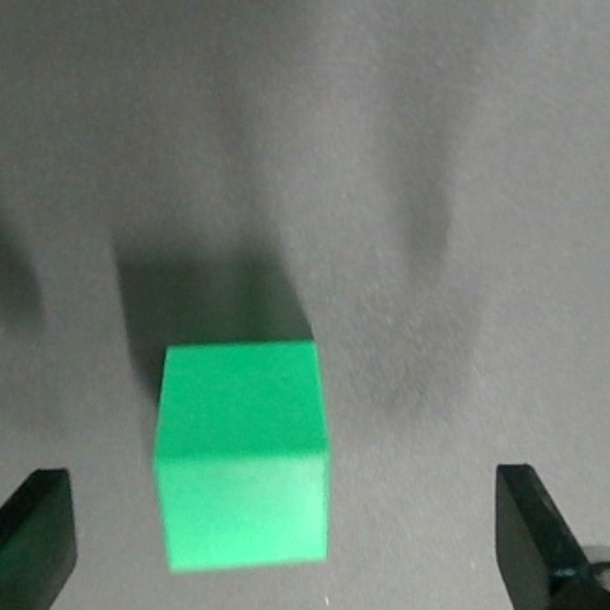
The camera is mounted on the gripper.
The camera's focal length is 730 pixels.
Q: Please report the distance between the lens and the green cube located at <241, 461>. I need it in centimeters.
A: 13.7 centimetres
Q: What's the lateral misalignment of the green cube located at <241, 461> relative to the jaws, in centimeters?
A: left 0.7 centimetres
Q: Determine, in the wrist camera frame, whether the TCP must shift up or down to point straight at the green cube located at <241, 461>.
A: up
